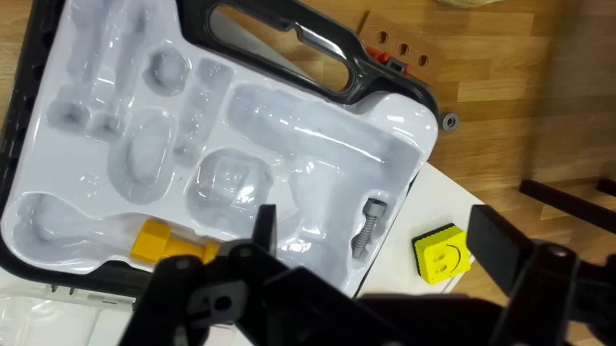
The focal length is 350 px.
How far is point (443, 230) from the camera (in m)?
0.383
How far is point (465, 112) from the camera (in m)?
0.481
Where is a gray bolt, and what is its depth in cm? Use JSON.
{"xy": [375, 207], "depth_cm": 28.9}
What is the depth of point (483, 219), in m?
0.146
